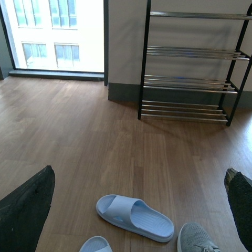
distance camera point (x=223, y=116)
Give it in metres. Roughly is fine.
1.17 metres

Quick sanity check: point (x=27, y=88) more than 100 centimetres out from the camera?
yes

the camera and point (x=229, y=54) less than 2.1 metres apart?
yes

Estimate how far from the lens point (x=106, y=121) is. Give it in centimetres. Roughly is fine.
113 centimetres

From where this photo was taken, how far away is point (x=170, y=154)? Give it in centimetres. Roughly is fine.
89 centimetres

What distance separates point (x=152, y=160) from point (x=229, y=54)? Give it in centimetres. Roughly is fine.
67 centimetres

